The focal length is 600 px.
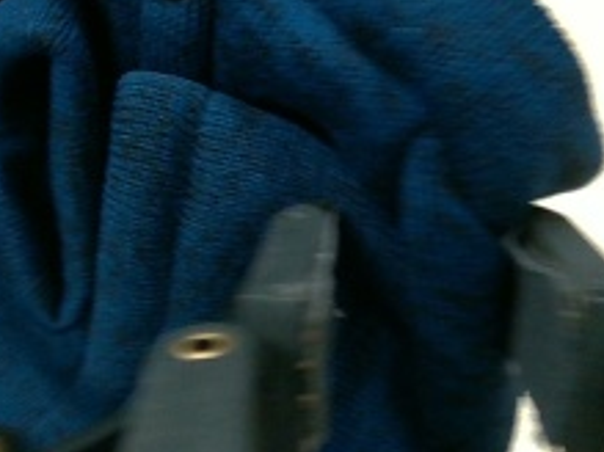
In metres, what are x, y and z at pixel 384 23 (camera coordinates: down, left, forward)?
(-0.028, -0.012, 0.082)

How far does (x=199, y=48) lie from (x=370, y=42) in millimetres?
33

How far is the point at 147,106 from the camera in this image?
10.5 centimetres

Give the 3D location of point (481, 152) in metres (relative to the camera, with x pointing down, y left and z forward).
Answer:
(-0.010, -0.025, 0.081)

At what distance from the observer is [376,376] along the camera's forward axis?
0.323ft

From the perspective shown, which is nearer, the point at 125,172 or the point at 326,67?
the point at 326,67

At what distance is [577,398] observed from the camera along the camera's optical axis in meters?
0.07

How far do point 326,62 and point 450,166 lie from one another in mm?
24

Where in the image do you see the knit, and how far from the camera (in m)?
[197, 130], 0.104 m

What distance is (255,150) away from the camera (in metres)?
0.10

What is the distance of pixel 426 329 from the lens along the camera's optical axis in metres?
0.09

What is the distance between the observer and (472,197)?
84 mm

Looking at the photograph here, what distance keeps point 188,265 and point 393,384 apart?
0.135 ft

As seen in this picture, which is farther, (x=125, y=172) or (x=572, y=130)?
(x=125, y=172)

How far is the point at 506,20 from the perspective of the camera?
0.259ft

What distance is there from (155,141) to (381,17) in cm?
4.6

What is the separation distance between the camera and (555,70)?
0.08 meters
